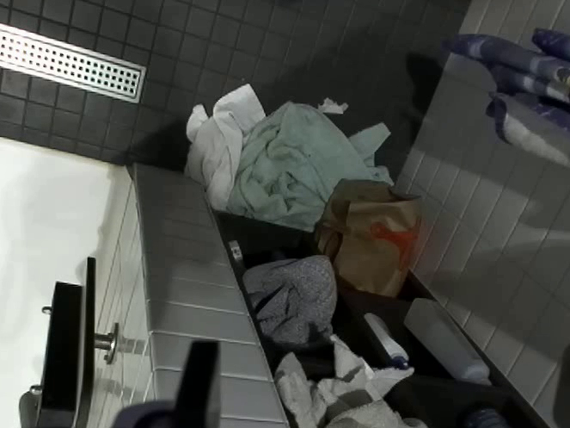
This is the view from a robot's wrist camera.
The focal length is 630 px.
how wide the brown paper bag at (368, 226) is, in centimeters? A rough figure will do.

roughly 21 centimeters

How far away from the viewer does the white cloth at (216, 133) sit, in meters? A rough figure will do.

roughly 1.32 meters

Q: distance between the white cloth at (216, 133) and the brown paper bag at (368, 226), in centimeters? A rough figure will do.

roughly 38 centimeters

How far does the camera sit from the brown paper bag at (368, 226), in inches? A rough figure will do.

roughly 48 inches

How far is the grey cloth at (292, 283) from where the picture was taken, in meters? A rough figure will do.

roughly 1.04 meters

